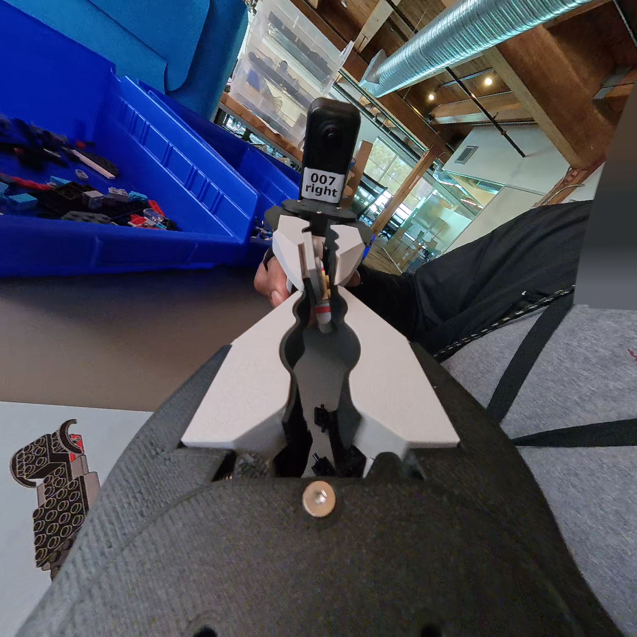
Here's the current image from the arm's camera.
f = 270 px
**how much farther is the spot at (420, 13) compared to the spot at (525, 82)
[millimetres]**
Around 894 mm deeper.

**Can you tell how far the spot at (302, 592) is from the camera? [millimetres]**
Roughly 40 mm from the viewpoint.

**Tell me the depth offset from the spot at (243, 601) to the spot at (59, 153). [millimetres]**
Around 260 mm deeper.

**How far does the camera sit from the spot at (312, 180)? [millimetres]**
Roughly 260 mm from the viewpoint.

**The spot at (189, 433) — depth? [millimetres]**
I'd estimate 66 mm.

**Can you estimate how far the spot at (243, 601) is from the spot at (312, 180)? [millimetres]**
~282 mm

